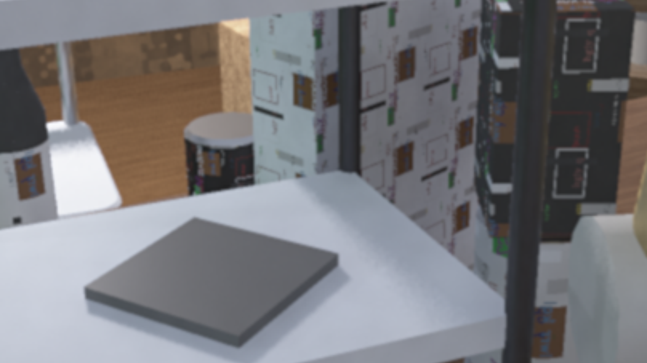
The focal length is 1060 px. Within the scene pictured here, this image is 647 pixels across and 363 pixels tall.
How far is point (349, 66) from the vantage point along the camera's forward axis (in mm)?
583

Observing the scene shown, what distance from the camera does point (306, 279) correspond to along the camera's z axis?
0.479 metres

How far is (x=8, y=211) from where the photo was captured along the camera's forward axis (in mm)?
836

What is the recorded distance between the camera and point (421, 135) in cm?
68.5

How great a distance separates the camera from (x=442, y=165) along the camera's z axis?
711 millimetres
